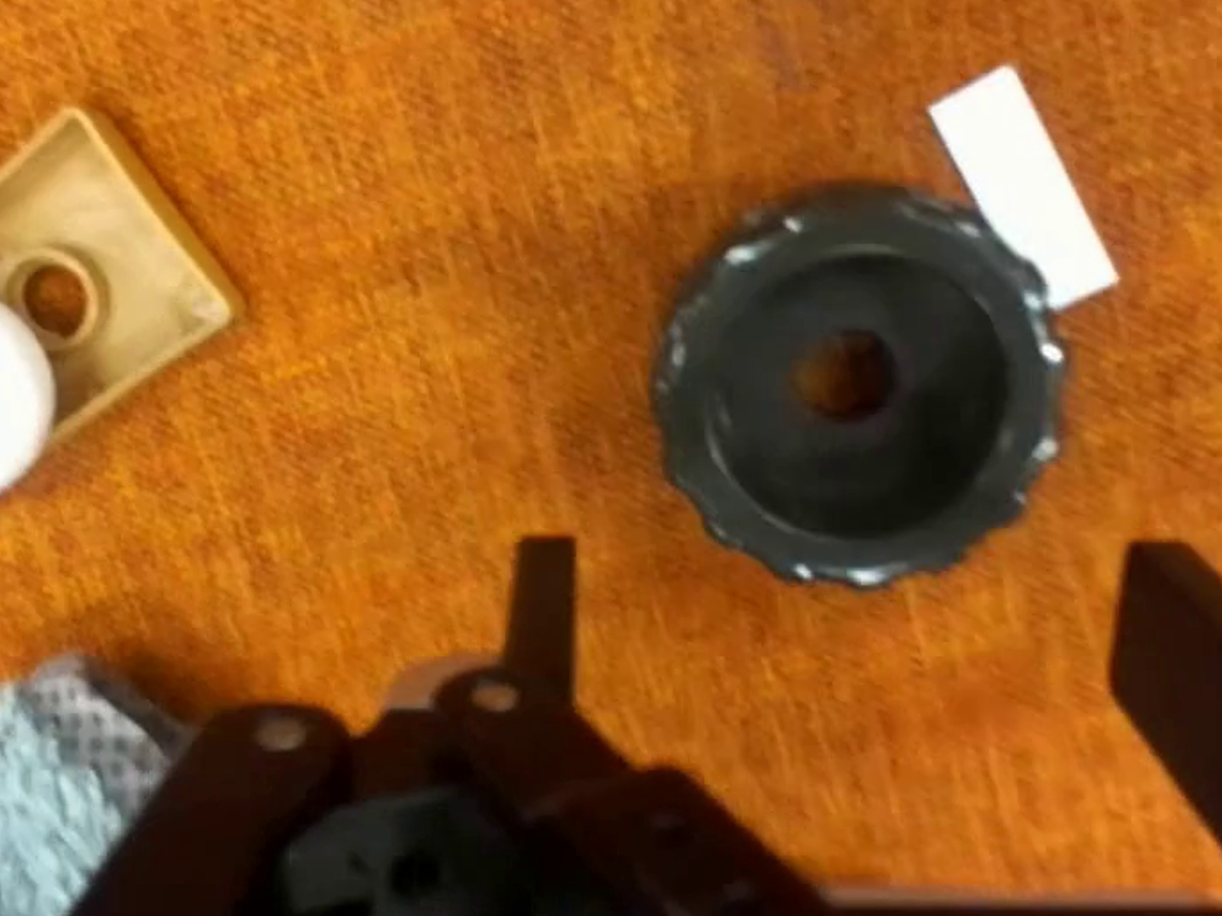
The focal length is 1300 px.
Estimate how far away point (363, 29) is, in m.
0.213
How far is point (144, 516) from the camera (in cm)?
23.6
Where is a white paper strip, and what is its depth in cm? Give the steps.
Location: (1021, 185)
Opposite edges: (968, 83), (1078, 303)
Size in the image = √((1078 − 968)² + (303 − 83)²) = 246 px
Physical size ≈ 3.9 cm
Distance from the camera = focal length × physical size / size in the image = 1300 × 3.9 / 246 = 20.6 cm
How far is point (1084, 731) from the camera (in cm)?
22.9
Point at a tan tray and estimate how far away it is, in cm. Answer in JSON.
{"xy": [128, 221], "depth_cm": 22.2}
